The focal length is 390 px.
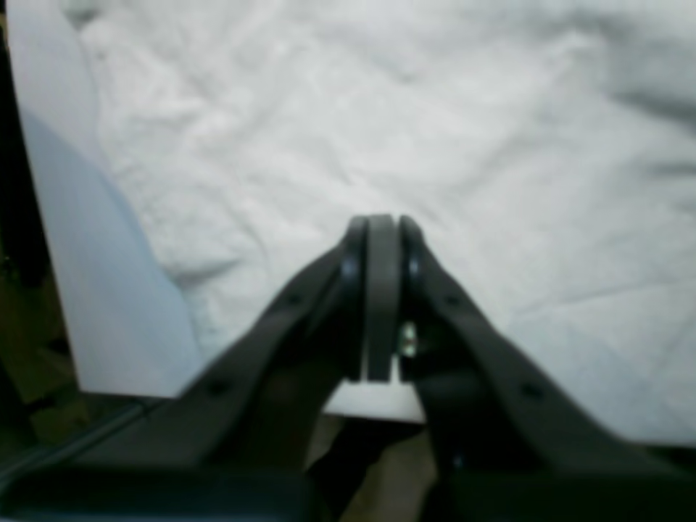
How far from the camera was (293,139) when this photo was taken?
0.627 feet

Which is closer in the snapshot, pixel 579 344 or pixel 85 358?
pixel 579 344

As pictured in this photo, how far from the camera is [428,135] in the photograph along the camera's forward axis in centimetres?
16.4

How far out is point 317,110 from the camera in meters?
0.183

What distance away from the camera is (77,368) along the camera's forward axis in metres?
0.294

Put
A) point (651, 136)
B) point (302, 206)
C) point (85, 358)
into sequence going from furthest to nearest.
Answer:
point (85, 358) > point (302, 206) > point (651, 136)

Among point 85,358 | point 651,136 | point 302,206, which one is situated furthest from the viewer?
point 85,358

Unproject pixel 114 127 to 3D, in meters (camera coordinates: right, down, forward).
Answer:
(-0.137, -0.078, 0.241)

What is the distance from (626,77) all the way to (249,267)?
18.6cm

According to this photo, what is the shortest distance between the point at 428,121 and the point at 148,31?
0.164 m

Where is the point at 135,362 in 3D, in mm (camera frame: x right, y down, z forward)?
(-139, 67, 267)

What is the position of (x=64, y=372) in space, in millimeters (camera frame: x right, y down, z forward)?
(-945, 374, 1373)

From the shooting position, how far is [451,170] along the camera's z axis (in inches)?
6.40

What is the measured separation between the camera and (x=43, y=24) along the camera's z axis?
0.830 ft

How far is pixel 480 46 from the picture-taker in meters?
0.151

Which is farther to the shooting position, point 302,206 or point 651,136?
point 302,206

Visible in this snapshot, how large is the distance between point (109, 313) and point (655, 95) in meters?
0.315

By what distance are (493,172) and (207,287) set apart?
0.165 meters

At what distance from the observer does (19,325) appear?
4.753ft

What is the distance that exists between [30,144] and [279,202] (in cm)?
20.2

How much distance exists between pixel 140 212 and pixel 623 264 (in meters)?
0.251

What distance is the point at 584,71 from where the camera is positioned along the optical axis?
0.139m
